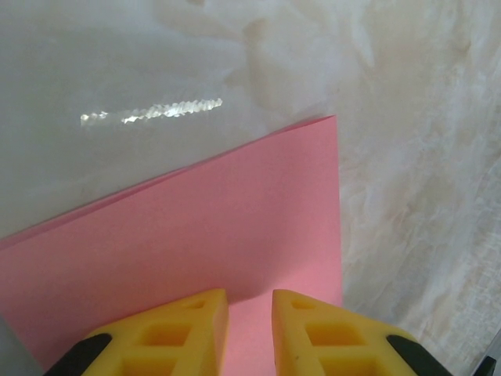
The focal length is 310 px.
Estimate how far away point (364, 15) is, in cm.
10.0
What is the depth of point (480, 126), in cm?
18.9
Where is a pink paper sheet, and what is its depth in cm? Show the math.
Pixel: (244, 222)
Edge pixels: (28, 346), (339, 229)
Apparent size = √((339 − 28)² + (346 − 229)²) = 332 px
Real size ≈ 10.0 cm
Depth = focal length × real size / apparent size = 310 × 10.0 / 332 = 9.3 cm
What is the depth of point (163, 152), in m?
0.070
